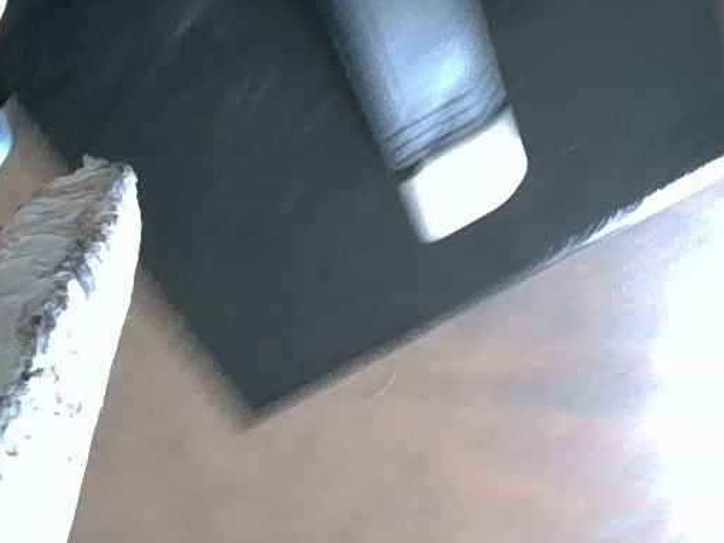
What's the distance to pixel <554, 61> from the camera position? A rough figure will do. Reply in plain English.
I'd say 22 cm.
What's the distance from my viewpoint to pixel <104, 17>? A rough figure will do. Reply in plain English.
About 18 cm from the camera.
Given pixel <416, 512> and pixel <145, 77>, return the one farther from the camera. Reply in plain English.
The farther one is pixel <416, 512>.
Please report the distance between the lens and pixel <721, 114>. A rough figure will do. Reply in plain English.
It's roughly 24 cm from the lens.
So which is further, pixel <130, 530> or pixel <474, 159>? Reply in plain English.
It would be pixel <130, 530>.
